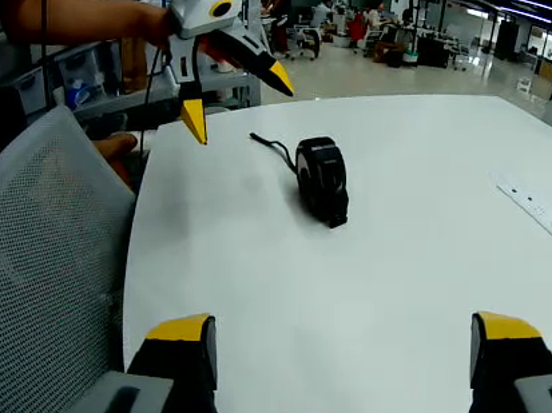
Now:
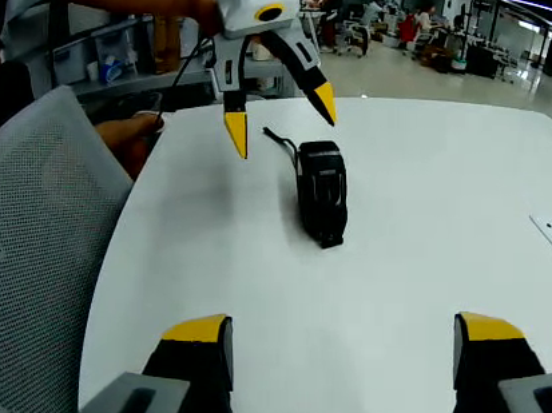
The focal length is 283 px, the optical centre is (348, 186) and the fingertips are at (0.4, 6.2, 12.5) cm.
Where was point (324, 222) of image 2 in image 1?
[330, 205]
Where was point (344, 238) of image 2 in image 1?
[347, 217]
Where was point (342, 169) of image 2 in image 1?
[341, 158]
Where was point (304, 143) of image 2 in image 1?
[303, 141]
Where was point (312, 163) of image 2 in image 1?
[315, 156]
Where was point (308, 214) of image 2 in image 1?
[315, 199]
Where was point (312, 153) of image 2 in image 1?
[313, 147]
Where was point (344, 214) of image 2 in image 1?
[345, 196]
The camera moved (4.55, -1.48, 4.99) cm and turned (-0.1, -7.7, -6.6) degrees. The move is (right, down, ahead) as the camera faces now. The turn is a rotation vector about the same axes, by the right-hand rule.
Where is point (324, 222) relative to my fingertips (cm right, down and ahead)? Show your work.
Match in image 1: (330, 205)
Lens distortion: small
Corrected for the turn = (330, 205) rotated by (0.1, 7.7, 6.6) degrees = (366, 205)
Shift in x = 366 - 324 = 42 px
Pixels from centre = 366 - 348 = 18 px
Depth = (focal length · move right - pixels from centre · move ahead) / shift = (283 · 4.55 - 18 · 4.99) / 42 = (1287.65 - 89.82) / 42 = 1197.83 / 42 = 28.5 cm
Right of the camera = (x - centre x) · depth / focal length = (324 - 348) · 28.5 / 283 = -2.4 cm
Down from the camera = (y - centre y) · depth / focal length = (222 - 186) · 28.5 / 283 = 3.6 cm
From the fingertips = (right, down, depth) - fingertips = (-2.4, 3.6, 28.5) - (0.4, 6.2, 12.5) = (-2.8, -2.6, 16.0) cm
Is that point where the fingertips would close? no
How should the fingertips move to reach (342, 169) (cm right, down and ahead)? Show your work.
Match in image 1: (341, 158)
Lens distortion: small
Corrected for the turn = (341, 158) rotated by (0.1, 7.7, 6.6) degrees = (382, 159)
Shift in x = 382 - 342 = 40 px
Pixels from centre = 382 - 348 = 34 px
Depth = (focal length · move right - pixels from centre · move ahead) / shift = (283 · 4.55 - 34 · 4.99) / 40 = (1287.65 - 169.66) / 40 = 1117.99 / 40 = 27.9 cm
Right of the camera = (x - centre x) · depth / focal length = (342 - 348) · 27.9 / 283 = -0.6 cm
Down from the camera = (y - centre y) · depth / focal length = (169 - 186) · 27.9 / 283 = -1.7 cm
From the fingertips = (right, down, depth) - fingertips = (-0.6, -1.7, 27.9) - (0.4, 6.2, 12.5) = (-1.0, -7.9, 15.4) cm
Is that point where the fingertips would close? no
